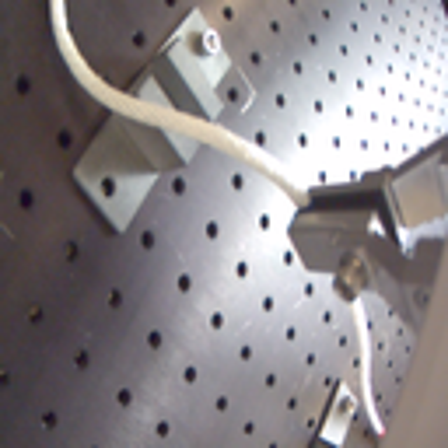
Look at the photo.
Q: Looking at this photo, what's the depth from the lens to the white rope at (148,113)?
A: about 4.8 inches
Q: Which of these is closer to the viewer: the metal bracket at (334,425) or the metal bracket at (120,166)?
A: the metal bracket at (120,166)
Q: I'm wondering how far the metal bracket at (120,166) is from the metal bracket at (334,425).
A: about 7.5 inches
